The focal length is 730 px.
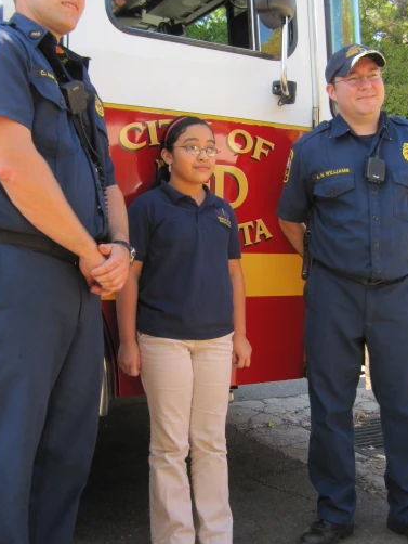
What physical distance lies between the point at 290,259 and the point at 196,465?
1000mm

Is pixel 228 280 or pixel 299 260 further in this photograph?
pixel 299 260

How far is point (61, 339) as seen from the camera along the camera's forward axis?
212cm

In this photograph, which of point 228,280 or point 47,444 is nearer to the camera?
point 47,444

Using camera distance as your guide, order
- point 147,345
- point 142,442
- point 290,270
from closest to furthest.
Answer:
point 147,345 < point 290,270 < point 142,442

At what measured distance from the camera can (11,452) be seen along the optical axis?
2.02 meters

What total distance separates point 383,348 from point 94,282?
1.33m

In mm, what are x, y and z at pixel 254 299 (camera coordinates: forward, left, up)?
(3071, -213, -116)

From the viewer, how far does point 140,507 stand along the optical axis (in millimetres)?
3248

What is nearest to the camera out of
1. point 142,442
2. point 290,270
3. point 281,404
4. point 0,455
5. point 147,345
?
point 0,455

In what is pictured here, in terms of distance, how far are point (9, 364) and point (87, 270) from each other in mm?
342

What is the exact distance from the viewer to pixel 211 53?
2.91 metres

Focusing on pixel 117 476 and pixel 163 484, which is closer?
pixel 163 484

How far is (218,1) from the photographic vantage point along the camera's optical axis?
11.7ft

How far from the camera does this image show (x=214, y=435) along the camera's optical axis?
270 centimetres

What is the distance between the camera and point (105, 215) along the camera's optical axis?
7.44 ft

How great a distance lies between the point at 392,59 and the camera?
72.2ft

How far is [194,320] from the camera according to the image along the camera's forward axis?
2.60 meters

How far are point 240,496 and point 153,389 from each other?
109 cm

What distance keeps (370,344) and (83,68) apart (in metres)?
1.56

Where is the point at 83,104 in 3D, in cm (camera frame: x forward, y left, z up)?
(216, 35, 49)

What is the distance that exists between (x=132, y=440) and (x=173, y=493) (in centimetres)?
166

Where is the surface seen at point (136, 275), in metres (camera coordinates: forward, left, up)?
(2.64, 0.24, -0.01)
